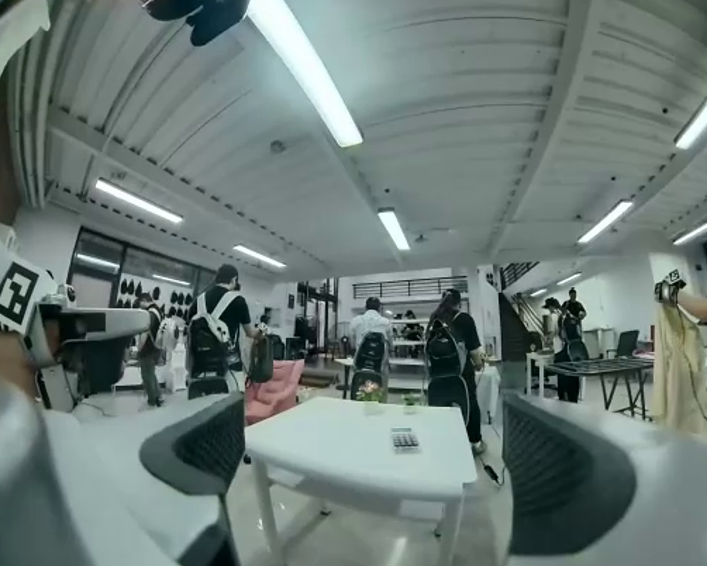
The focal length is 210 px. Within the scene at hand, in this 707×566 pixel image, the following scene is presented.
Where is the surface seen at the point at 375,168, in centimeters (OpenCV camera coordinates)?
(22.9, -127.4, 220.9)

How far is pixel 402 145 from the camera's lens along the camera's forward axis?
1.866m

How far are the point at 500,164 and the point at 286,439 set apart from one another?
2874mm

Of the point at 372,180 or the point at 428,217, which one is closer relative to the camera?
the point at 372,180

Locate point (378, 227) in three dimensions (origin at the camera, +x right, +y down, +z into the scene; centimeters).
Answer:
(35.6, -81.8, 305.9)

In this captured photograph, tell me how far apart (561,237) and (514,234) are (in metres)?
1.048

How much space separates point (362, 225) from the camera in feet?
11.426

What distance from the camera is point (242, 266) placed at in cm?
535.2

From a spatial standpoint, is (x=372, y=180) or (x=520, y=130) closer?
(x=520, y=130)

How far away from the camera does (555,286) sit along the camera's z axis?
14.740 ft

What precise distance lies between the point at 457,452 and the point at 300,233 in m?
3.804

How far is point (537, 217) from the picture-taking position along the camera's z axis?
2.614 m

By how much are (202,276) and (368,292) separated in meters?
4.280

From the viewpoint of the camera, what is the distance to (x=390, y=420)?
0.800m

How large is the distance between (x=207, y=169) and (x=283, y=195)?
993 mm

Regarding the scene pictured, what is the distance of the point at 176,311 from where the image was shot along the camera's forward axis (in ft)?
12.784

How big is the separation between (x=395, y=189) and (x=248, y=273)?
456.7cm

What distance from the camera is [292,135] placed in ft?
5.841

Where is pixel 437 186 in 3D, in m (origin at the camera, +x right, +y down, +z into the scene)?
(1.018, -1.205, 2.407)

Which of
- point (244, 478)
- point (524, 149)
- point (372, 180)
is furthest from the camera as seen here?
point (372, 180)

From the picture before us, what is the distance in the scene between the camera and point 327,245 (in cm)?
432.4

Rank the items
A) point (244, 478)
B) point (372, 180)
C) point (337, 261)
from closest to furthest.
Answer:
1. point (244, 478)
2. point (372, 180)
3. point (337, 261)

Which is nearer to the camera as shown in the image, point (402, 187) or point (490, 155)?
point (490, 155)
